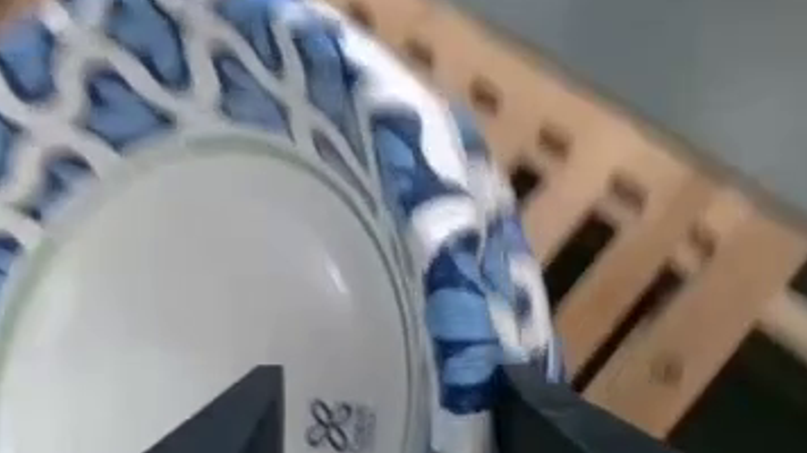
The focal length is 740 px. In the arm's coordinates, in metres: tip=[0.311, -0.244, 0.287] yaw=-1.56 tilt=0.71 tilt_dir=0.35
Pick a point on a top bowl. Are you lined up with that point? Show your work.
Top bowl: at (465, 306)
Going straight down, the gripper lands at: (419, 413)
Error right in the image ~ 0.008 m
Error up in the image ~ 0.016 m
Image right, in the arm's axes = (cos(yaw), sin(yaw)) = (cos(-1.56), sin(-1.56)) = (0.011, -1.000)
Image up, in the arm's axes = (-sin(yaw), cos(yaw)) = (1.000, 0.011)
Move = error right * image right + error up * image up = 0.008 * (0.011, -1.000) + 0.016 * (1.000, 0.011) = (0.016, -0.008) m
Goal = tip + move = (0.311, -0.244) + (0.016, -0.008) = (0.327, -0.252) m
Length of the move = sqrt(0.016**2 + (-0.008)**2) = 0.018 m
Lined up (within 0.02 m)? 0.018 < 0.02, so yes
